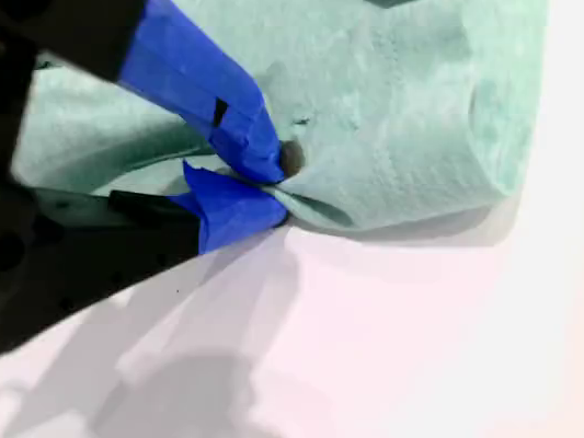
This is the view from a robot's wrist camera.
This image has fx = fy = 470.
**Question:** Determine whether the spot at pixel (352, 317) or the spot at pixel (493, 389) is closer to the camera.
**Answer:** The spot at pixel (493, 389).

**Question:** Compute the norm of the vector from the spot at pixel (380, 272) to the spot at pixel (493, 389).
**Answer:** Around 4.0 centimetres.

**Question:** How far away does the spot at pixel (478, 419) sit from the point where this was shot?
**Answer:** Around 10.5 centimetres.

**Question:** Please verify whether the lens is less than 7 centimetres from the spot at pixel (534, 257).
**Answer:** No.

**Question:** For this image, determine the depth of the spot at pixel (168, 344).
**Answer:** Around 15.0 centimetres.

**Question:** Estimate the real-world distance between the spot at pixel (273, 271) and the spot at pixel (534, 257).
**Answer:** Around 7.1 centimetres.

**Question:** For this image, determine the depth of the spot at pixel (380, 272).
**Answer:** Around 12.7 centimetres.

